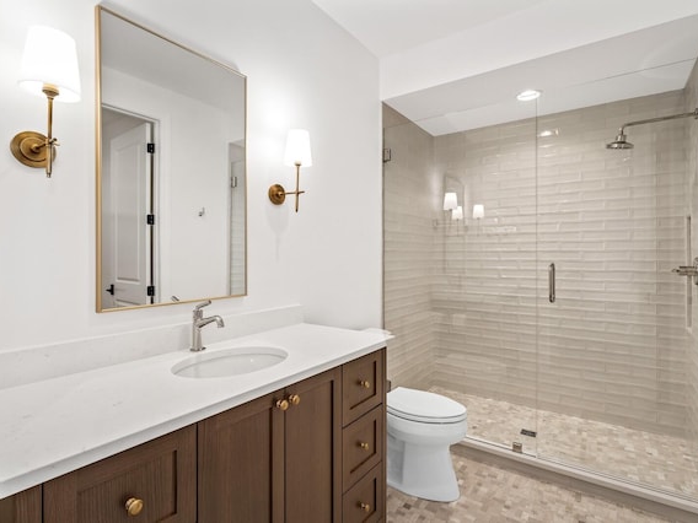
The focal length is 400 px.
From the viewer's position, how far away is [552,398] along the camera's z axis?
8.48 ft

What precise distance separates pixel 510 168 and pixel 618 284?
0.97 metres

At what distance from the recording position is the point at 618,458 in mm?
2191

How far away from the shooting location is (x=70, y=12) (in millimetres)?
1199

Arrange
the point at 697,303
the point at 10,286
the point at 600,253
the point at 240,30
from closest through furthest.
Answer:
the point at 10,286
the point at 240,30
the point at 697,303
the point at 600,253

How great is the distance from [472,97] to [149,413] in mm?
2564

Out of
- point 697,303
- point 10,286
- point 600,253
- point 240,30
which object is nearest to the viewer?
point 10,286

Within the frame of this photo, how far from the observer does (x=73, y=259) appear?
1208 mm

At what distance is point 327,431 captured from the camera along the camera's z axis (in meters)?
1.33

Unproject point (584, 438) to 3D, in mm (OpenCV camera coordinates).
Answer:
(1419, 1070, 2400)

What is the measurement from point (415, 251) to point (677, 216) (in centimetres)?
149

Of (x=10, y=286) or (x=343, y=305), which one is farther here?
(x=343, y=305)

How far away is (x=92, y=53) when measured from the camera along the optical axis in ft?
4.10

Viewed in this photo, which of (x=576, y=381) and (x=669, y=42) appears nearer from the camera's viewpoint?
(x=669, y=42)

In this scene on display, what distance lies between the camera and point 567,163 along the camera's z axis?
8.32 feet

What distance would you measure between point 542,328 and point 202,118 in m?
2.34

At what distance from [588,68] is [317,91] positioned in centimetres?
153

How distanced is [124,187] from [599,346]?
276 centimetres

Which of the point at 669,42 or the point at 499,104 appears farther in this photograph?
the point at 499,104

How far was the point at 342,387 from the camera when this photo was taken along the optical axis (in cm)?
140

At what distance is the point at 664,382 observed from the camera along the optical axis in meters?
2.26

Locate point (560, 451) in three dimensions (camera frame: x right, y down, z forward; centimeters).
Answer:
(122, 109, 229)

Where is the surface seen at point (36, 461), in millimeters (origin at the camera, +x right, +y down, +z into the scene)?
(-533, 340, 679)
